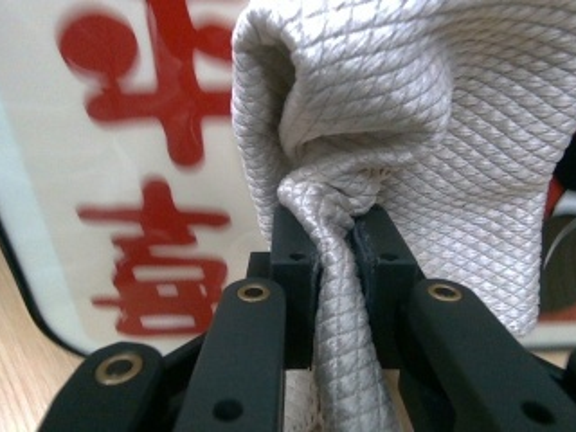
| farther object (the surface at column 411, row 220 | the surface at column 225, row 40) | surface at column 411, row 220 |
| estimated depth of the surface at column 501, row 258 (cm) | 10.3 |
| the surface at column 485, row 180 distance to camera (cm) | 9.5 |
| camera range to the surface at column 418, row 164 (cm) | 9.6 |
| the surface at column 452, row 71 distance from lens (cm) | 8.5 |
| viewer distance to the surface at column 225, row 125 (cm) | 8.7 |
